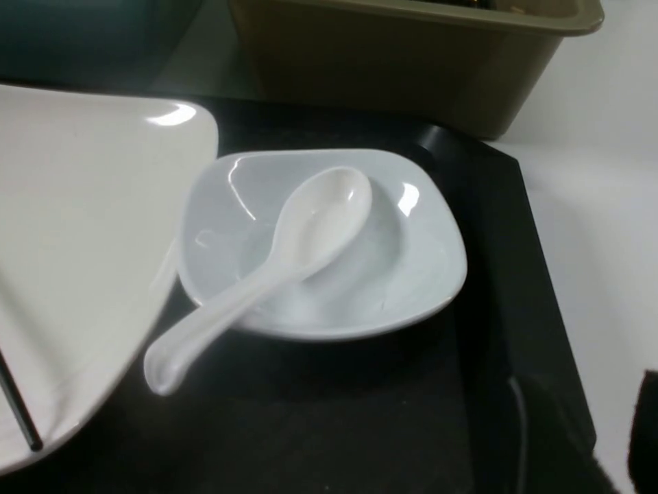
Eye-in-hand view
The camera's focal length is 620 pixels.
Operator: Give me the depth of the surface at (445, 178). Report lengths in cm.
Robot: 36.4 cm
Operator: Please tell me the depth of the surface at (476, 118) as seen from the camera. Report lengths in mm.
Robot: 391 mm
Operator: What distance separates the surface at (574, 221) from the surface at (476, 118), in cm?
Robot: 9.2 cm
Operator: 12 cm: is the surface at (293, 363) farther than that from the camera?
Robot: Yep
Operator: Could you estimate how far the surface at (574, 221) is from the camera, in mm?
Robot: 347 mm
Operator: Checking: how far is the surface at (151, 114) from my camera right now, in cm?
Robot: 37.5 cm
